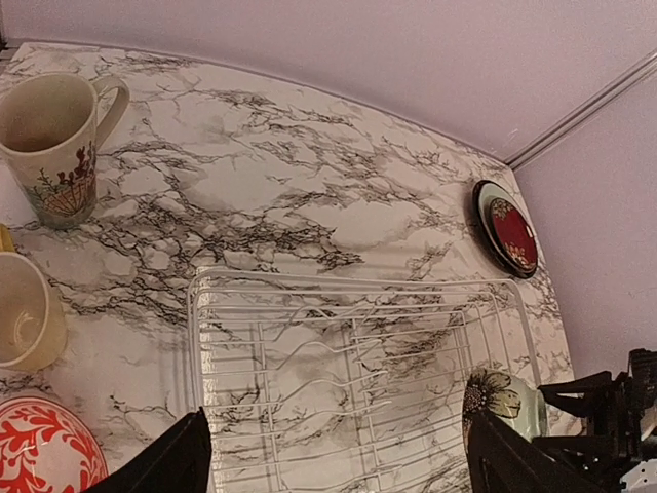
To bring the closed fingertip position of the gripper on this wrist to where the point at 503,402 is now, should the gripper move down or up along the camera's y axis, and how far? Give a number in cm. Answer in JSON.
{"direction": "down", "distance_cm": 7.7}

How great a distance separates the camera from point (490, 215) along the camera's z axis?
613mm

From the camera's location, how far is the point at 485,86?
24.11 inches

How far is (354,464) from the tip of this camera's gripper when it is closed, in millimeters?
303

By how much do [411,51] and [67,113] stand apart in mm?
531

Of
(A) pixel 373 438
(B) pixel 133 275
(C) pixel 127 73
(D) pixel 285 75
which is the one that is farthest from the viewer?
(D) pixel 285 75

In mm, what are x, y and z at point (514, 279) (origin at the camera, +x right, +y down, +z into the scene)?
(362, 54, 634)

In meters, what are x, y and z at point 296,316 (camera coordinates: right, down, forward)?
(-0.043, 0.071, 0.378)

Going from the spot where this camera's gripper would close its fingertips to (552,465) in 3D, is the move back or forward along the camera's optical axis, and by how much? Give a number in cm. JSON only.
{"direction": "back", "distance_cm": 3.6}

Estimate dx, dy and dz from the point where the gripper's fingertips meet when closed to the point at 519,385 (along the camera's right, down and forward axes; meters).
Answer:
(0.168, 0.068, 0.177)

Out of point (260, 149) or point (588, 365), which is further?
point (588, 365)

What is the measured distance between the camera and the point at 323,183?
0.479 m

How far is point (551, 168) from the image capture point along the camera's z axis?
773mm

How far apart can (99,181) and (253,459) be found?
1.105ft

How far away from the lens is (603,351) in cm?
60.7

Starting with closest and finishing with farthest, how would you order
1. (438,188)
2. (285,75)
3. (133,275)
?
1. (133,275)
2. (285,75)
3. (438,188)

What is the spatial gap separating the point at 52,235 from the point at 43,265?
0.033 m

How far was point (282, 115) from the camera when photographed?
49.6 cm

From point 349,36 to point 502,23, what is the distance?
0.276 meters

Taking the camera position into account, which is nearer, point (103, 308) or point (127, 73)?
point (103, 308)

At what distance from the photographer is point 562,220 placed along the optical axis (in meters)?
0.743

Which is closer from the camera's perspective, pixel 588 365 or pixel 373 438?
pixel 373 438

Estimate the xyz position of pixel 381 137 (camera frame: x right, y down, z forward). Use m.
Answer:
(0.082, -0.207, 0.592)

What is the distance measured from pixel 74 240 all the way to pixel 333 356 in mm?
309

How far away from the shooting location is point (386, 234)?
19.62 inches

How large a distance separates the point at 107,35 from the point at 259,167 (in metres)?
0.344

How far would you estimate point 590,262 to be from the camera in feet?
2.185
